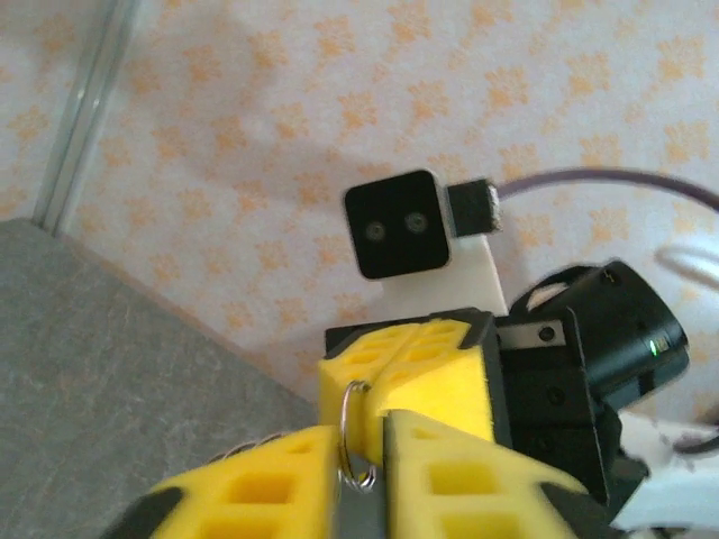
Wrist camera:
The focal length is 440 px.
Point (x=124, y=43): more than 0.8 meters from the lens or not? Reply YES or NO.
NO
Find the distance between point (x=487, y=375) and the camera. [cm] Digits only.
11.8
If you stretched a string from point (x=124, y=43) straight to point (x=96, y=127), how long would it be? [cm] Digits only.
13.0
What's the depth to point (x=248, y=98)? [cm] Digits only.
60.5
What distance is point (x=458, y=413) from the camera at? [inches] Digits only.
4.3
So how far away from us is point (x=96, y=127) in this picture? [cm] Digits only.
65.0
